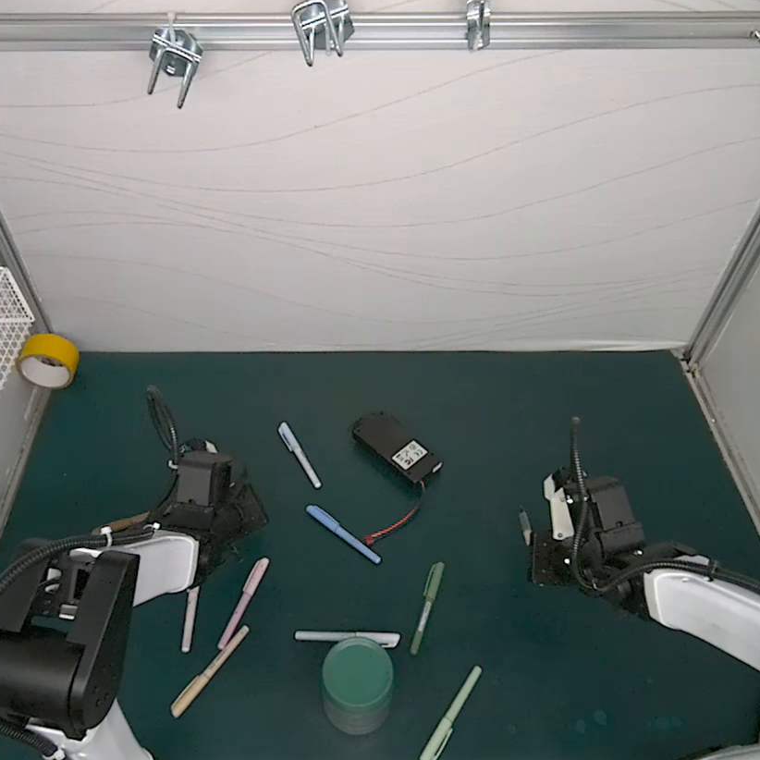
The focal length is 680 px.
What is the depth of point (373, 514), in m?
1.025
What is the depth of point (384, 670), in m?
0.767
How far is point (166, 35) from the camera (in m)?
0.797
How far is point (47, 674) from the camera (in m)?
0.473
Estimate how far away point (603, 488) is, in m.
0.730
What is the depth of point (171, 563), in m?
0.660
